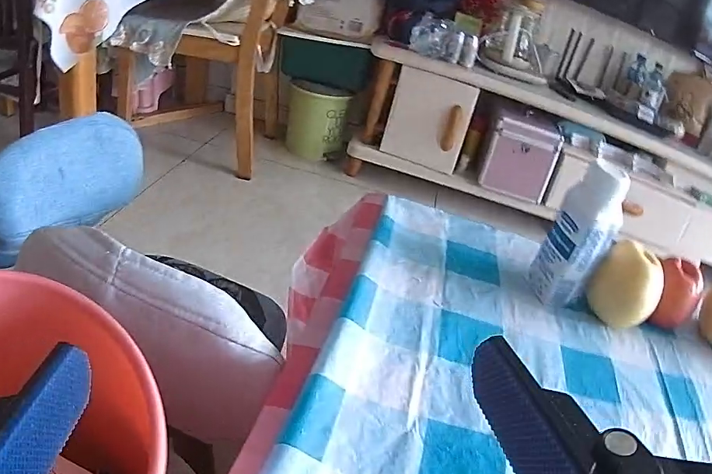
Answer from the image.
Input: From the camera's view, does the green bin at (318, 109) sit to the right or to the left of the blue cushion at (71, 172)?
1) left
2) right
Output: 2)
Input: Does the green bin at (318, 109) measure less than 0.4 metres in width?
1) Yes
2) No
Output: 1)
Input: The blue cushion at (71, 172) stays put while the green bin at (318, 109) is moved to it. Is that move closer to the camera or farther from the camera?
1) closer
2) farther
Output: 1)
